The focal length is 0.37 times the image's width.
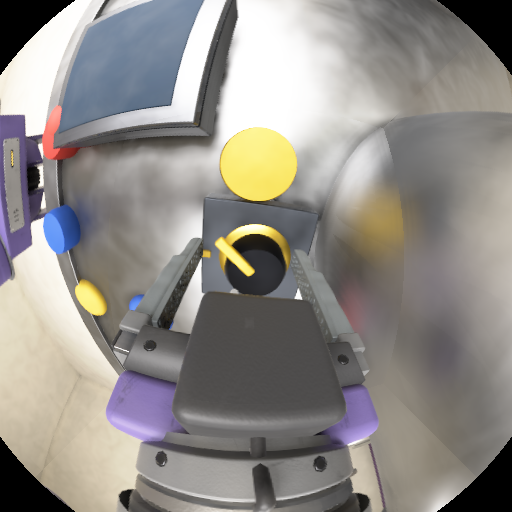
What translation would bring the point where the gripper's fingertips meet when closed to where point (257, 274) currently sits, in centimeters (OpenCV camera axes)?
(0.8, 1.9, -1.1)

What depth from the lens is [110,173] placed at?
0.547 feet

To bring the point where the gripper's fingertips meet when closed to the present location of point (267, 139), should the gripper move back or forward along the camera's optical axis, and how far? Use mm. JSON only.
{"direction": "back", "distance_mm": 35}

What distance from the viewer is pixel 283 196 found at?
191 mm

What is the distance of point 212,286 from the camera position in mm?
205

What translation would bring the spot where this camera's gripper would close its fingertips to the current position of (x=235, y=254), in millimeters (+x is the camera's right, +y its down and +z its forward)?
(-9, 2, -23)

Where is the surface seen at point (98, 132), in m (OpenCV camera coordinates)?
(-0.135, -0.106, 0.096)

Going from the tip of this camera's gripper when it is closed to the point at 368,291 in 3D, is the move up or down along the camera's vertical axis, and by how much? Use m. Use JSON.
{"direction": "down", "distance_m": 0.027}

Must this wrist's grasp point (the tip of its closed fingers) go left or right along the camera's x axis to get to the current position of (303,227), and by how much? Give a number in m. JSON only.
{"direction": "right", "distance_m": 0.053}

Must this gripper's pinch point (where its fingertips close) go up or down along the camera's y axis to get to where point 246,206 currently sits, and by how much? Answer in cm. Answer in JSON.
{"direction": "up", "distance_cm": 4.1}

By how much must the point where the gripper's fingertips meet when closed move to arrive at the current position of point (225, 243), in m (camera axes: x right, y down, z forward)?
(-0.016, -0.006, -0.027)

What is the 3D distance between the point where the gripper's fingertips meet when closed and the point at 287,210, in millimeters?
52

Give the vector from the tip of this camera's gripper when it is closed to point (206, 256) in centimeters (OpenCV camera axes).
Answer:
(-4.2, 0.4, 1.4)

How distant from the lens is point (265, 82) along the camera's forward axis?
0.439ft

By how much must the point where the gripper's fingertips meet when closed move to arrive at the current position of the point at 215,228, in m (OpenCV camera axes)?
(-0.031, -0.022, 0.006)

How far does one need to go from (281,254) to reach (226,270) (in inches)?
1.95

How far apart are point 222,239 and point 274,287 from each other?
0.064m

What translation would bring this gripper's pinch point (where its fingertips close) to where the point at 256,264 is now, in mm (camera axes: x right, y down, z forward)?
(7, 11, -15)

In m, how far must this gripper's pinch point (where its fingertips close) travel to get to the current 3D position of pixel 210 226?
0.044

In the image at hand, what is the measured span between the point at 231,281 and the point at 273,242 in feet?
0.166
